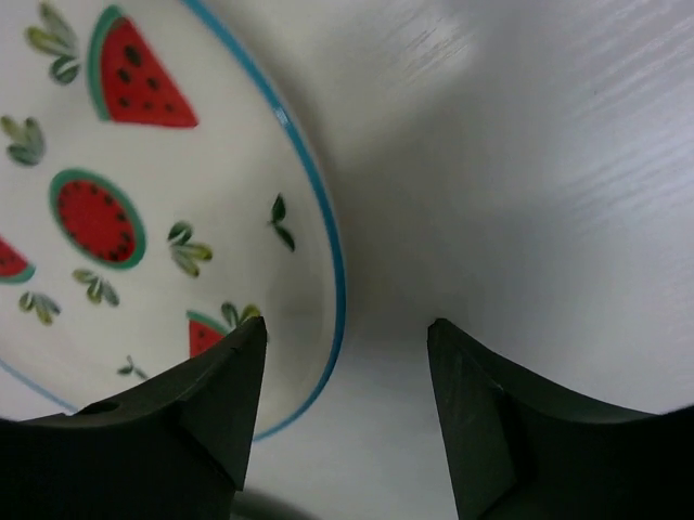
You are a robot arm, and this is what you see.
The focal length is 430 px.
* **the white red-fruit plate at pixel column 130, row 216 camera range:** 6.1 inches
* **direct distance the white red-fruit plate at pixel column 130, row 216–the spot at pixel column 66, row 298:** 2.7 inches
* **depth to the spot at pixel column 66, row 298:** 7.5 inches
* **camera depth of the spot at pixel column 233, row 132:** 5.1 inches
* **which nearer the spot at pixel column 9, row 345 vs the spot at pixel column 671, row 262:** The spot at pixel column 671, row 262
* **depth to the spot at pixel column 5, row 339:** 8.8 inches
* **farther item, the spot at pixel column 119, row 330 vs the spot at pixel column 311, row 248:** The spot at pixel column 119, row 330
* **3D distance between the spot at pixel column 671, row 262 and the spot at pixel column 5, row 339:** 11.6 inches
